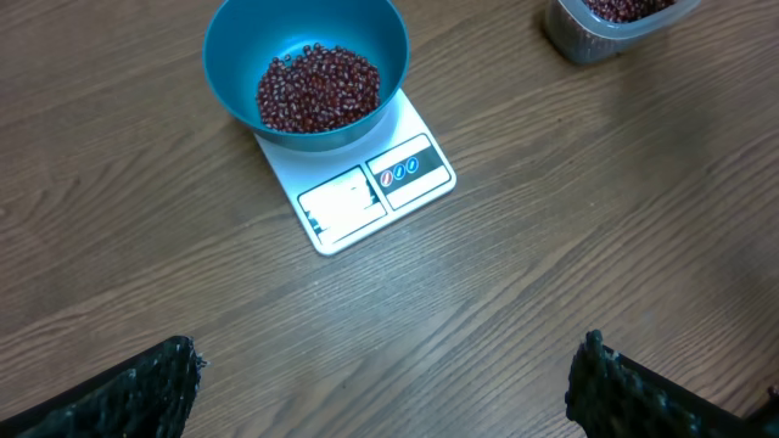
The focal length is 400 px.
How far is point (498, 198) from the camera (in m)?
0.398
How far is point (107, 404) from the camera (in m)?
0.067
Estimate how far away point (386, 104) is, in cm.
31.1
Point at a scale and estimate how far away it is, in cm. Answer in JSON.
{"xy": [356, 186], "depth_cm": 37.4}
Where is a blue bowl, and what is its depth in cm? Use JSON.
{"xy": [261, 29], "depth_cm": 36.7}
